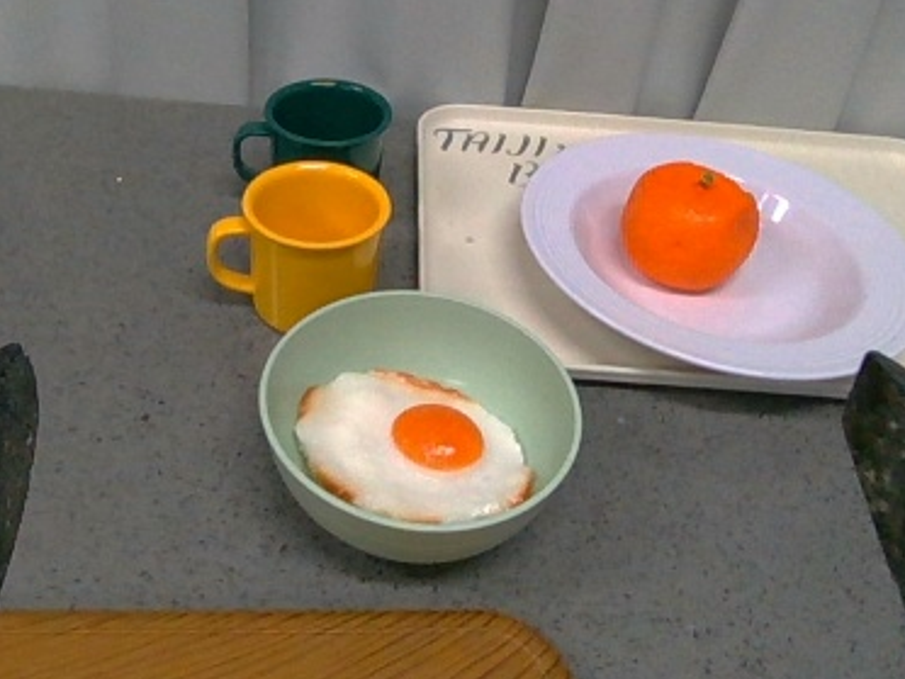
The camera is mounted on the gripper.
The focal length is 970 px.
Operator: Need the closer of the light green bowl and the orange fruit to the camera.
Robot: the light green bowl
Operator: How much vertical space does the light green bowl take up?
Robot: approximately 5.4cm
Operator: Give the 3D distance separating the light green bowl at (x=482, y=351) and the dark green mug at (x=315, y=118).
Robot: approximately 22.2cm
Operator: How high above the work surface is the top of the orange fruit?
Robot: approximately 7.1cm
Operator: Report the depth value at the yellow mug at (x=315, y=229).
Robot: approximately 54.4cm
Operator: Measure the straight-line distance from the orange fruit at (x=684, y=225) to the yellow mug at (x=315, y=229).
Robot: approximately 20.4cm
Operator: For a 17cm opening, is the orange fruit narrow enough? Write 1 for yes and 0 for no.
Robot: 1
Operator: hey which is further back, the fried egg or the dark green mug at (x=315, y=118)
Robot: the dark green mug
